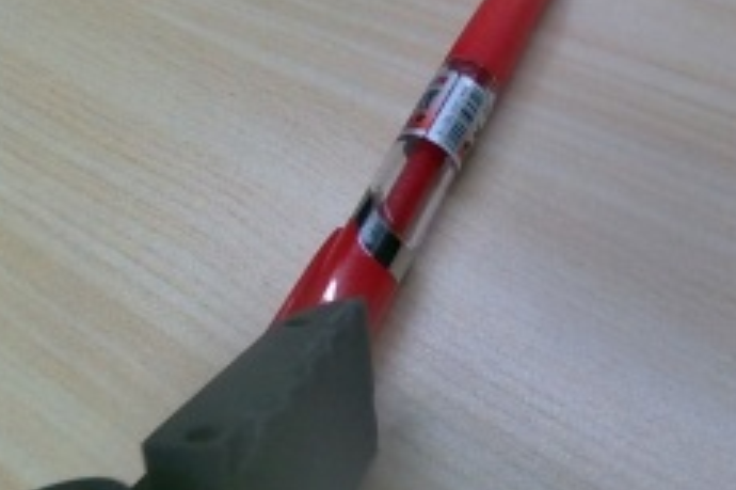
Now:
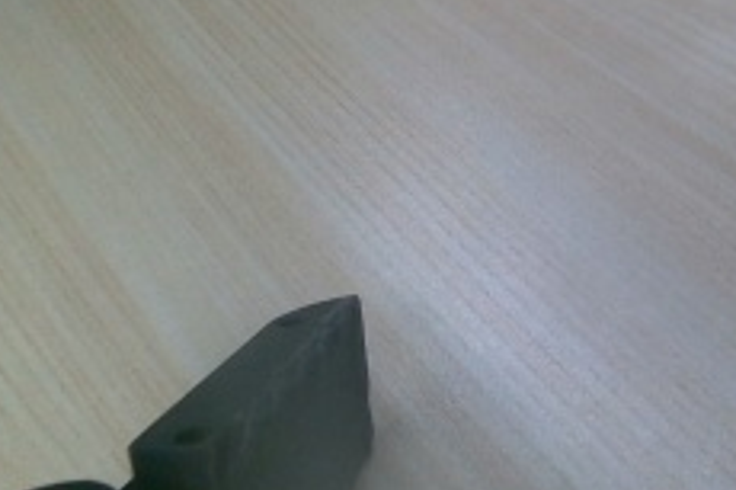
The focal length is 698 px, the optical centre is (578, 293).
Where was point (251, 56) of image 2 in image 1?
out of view
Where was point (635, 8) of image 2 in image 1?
out of view
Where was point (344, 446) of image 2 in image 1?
on the gripper
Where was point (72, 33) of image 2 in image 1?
out of view
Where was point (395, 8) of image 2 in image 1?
out of view
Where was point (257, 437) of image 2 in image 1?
on the gripper
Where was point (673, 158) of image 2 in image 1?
out of view
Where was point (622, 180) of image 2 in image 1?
out of view
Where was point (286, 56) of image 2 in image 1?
out of view
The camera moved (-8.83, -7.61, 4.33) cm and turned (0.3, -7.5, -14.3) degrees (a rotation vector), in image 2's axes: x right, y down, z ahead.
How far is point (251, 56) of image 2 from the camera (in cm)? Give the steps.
In image 1: out of view, so can't triangulate
Depth by eye ≈ 14.2 cm
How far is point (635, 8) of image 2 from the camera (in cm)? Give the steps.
In image 1: out of view, so can't triangulate
Depth by eye ≈ 14.9 cm
